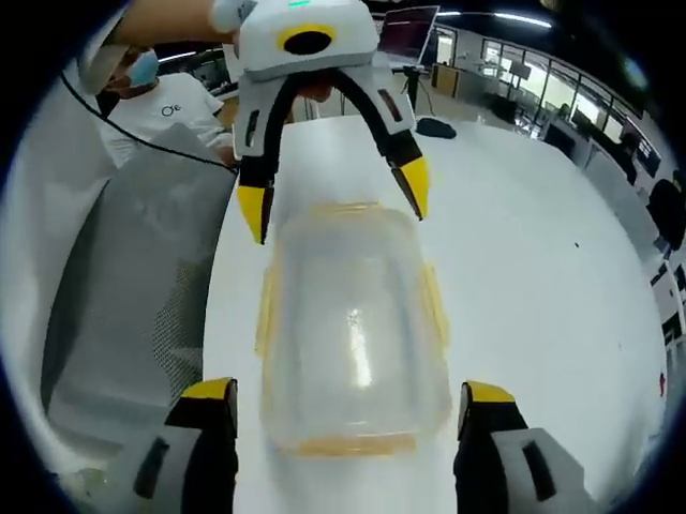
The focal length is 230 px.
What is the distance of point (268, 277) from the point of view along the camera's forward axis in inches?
9.35

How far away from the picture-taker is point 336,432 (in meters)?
0.154

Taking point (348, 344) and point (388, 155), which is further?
point (348, 344)

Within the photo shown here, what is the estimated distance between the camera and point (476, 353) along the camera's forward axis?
0.594ft

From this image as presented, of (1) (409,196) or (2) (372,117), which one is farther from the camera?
(1) (409,196)

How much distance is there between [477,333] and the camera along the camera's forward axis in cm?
19.2

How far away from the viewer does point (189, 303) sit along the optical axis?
23.3cm

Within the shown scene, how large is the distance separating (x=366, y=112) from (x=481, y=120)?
13.451ft

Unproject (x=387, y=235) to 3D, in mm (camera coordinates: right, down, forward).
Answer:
(51, -45, 260)

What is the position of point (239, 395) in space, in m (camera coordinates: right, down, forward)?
(-0.097, 0.114, 0.171)

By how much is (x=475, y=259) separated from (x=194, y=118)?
0.894 metres

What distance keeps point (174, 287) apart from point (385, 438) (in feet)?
0.918

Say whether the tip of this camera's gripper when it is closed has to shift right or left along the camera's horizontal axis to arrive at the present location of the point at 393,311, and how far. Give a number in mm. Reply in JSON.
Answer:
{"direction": "right", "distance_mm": 36}

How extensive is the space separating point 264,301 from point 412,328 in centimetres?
14.9

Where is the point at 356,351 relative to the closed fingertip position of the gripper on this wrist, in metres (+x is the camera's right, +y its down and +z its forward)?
(-0.001, 0.014, 0.064)

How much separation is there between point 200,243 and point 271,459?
28.4 cm

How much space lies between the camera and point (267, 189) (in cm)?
14.4

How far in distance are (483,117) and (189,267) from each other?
4.555 metres

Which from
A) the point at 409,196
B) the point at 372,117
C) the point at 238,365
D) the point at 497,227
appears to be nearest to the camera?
the point at 372,117

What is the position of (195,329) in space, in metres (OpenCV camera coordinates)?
(-0.181, 0.068, 0.226)

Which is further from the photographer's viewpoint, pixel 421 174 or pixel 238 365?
pixel 238 365

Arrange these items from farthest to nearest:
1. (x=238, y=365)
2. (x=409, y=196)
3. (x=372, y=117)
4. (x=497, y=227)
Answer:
1. (x=497, y=227)
2. (x=238, y=365)
3. (x=409, y=196)
4. (x=372, y=117)

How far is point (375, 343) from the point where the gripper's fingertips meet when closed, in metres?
0.070

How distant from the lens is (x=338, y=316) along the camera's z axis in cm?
21.1

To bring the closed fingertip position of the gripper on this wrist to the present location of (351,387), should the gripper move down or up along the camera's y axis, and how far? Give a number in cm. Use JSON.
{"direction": "down", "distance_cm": 4.2}

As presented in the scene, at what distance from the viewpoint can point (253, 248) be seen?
0.856ft

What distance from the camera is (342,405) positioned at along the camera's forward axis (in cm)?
16.7
